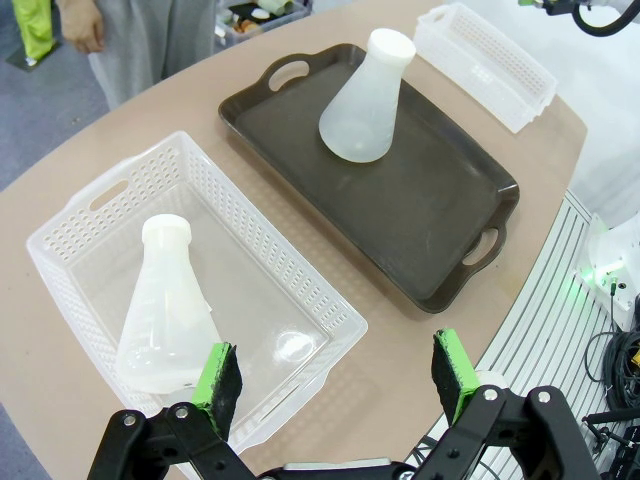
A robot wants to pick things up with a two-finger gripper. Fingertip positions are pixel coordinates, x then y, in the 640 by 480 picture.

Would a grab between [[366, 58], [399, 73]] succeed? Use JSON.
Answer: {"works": false, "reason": "too_narrow"}

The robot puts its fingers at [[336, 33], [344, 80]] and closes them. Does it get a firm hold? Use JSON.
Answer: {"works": false, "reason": "misses"}

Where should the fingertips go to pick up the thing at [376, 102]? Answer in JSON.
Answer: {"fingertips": [[353, 53], [412, 79]]}

